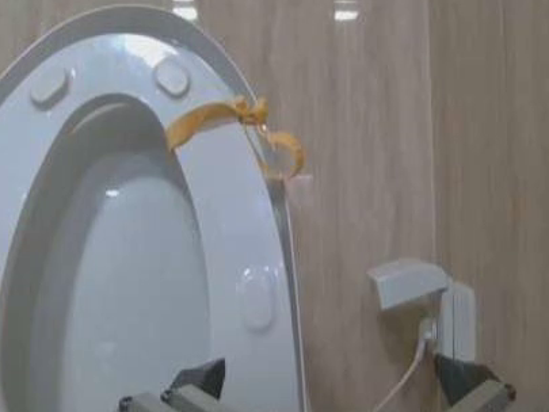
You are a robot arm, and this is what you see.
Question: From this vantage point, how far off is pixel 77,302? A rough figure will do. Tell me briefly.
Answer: Looks like 0.50m.

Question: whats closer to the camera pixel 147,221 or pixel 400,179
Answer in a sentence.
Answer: It's pixel 147,221.

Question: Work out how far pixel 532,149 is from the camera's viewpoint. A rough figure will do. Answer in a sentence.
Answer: It's roughly 0.47m from the lens.

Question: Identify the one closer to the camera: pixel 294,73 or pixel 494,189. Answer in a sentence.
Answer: Pixel 494,189 is in front.

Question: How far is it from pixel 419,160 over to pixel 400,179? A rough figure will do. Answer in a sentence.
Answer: They're about 0.04m apart.

